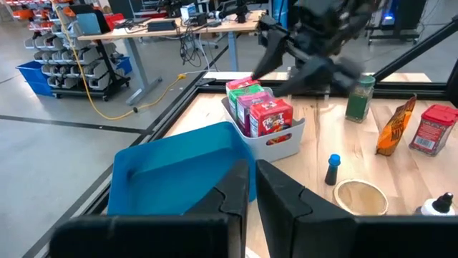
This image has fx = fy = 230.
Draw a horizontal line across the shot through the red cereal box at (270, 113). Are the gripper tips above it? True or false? False.
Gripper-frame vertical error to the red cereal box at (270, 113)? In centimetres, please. Down by 6 centimeters.
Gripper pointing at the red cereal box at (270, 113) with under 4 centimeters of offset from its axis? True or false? False.
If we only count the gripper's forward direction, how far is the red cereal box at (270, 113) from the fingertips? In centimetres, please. ~32 centimeters.
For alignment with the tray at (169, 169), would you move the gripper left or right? Left.
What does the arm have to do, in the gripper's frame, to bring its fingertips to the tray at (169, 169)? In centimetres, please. Left by 15 centimeters, down by 20 centimeters and forward by 36 centimeters.
